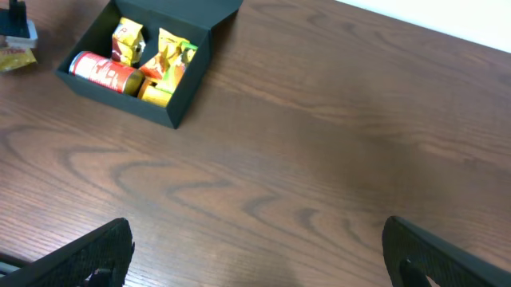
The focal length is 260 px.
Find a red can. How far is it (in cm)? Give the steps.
Location: (105, 72)
Endpoints: (102, 85), (111, 60)
Size in the image = sqrt((111 - 102)^2 + (85 - 60)^2) = 27 px
Physical size: about 4.6 cm
Depth = focal length * physical size / size in the image = 260 * 4.6 / 27 = 44.3 cm
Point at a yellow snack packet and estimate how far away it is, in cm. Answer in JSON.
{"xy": [128, 43], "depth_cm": 49.7}
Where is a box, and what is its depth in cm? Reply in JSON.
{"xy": [181, 18], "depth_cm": 47.0}
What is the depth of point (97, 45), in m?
0.477
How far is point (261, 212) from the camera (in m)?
0.443
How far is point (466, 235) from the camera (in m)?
0.466
